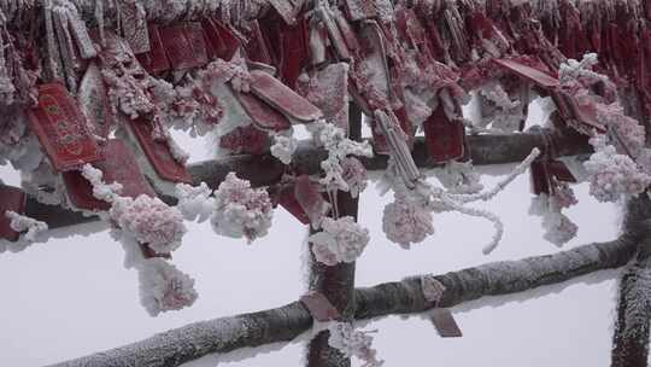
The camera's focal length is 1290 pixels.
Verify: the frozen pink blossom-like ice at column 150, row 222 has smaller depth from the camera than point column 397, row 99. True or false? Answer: True
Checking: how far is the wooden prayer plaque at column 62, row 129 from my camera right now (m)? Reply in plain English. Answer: From the viewpoint of this photo, the wooden prayer plaque at column 62, row 129 is 1.54 m away.
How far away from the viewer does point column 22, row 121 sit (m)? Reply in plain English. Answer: From where the picture was taken, point column 22, row 121 is about 1.58 m away.
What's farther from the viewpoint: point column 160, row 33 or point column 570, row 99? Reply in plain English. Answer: Between point column 570, row 99 and point column 160, row 33, the one that lies farther from the camera is point column 570, row 99.
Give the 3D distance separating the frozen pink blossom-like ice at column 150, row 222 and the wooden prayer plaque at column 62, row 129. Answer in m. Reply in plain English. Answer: The segment joining the frozen pink blossom-like ice at column 150, row 222 and the wooden prayer plaque at column 62, row 129 has a length of 0.16 m.
